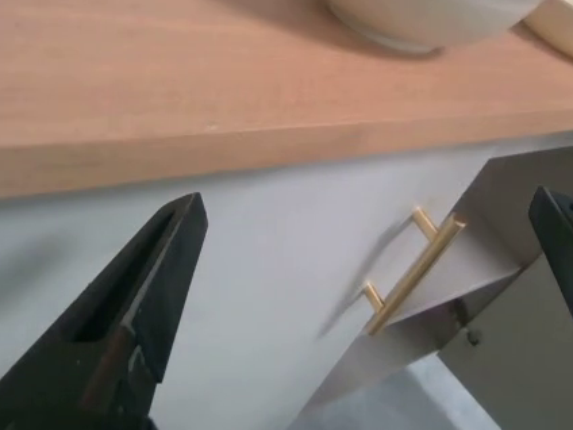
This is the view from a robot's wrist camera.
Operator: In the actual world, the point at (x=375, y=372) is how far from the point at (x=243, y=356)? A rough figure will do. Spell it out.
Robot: five hundred forty millimetres
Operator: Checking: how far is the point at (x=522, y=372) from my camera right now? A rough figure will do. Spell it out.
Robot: seven hundred twenty-five millimetres
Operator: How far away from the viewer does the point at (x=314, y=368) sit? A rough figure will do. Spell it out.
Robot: four hundred seventy-one millimetres
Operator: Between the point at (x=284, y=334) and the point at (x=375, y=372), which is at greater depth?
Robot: the point at (x=375, y=372)
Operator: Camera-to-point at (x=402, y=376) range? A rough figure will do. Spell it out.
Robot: nine hundred sixty-three millimetres
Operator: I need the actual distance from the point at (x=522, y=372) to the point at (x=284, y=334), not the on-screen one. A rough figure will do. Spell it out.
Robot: five hundred eighty-nine millimetres
